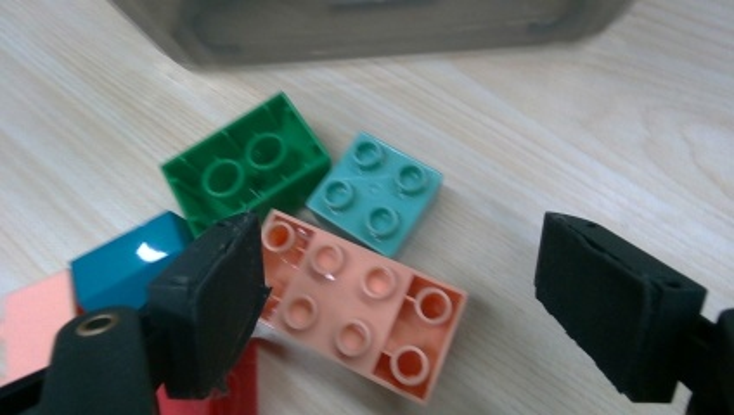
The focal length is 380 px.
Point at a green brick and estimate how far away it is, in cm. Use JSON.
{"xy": [246, 170], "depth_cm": 12.6}
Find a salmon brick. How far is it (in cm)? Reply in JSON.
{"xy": [364, 315], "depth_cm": 10.4}
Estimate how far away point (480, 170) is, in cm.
13.7
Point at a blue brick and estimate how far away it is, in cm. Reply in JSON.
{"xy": [120, 263], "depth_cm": 10.4}
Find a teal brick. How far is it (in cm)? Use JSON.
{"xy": [376, 196], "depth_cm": 11.7}
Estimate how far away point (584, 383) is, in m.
0.11
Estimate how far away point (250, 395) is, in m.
0.12
